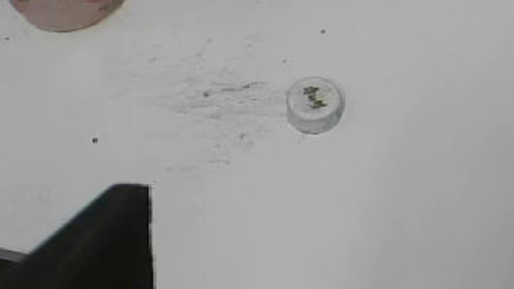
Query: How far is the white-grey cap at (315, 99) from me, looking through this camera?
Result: about 39.4 cm
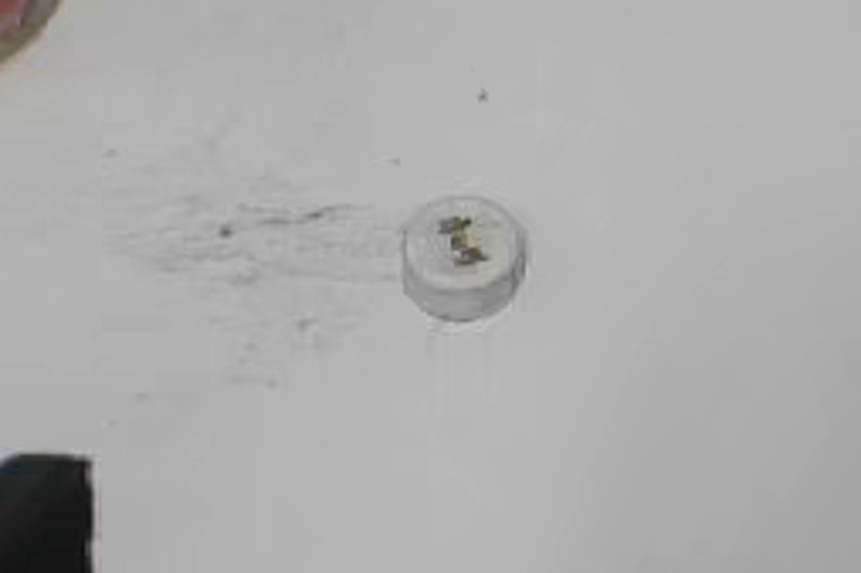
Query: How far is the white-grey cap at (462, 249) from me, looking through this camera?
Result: about 39.2 cm
